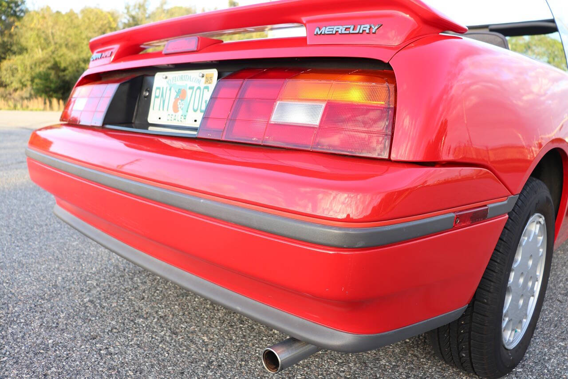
Compared to 0.1m, is the exhaust pipe wider? Format: JSON
=> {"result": false}
Roughly how long would you say the mercury badge seen at (x=348, y=29) is? [m] Format: JSON
=> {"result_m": 0.15}
Could you tell me how far apart the license plate seen at (x=181, y=97) and the exhaust pipe seen at (x=287, y=354) really are? [m] Format: JSON
=> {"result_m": 0.79}
Does the mercury badge seen at (x=348, y=29) or the license plate seen at (x=181, y=97) sit farther from the camera? Format: JSON
=> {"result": "license plate"}
